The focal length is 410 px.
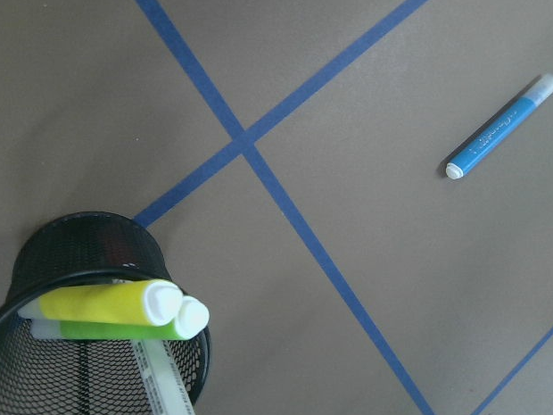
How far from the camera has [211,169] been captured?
260 millimetres

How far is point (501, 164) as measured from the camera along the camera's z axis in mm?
368

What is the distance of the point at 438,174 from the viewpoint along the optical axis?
34.0 cm

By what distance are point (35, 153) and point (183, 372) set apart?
0.14 metres

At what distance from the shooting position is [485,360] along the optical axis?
42.9cm

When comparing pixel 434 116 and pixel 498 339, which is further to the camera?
pixel 498 339

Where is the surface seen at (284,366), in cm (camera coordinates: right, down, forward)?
(0.6, 12.3, 32.1)

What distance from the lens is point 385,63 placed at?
0.962 feet

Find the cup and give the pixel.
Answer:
(87, 245)

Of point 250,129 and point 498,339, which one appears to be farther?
point 498,339

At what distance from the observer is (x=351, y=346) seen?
0.35 m

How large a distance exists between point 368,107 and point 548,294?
31.9 cm

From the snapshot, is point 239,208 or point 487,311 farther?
point 487,311

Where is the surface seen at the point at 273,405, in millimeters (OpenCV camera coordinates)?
(-2, 156, 326)

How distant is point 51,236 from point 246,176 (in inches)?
4.65

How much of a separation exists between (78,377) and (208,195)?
0.12 m

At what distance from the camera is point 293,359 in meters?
0.32

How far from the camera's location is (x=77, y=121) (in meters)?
0.22
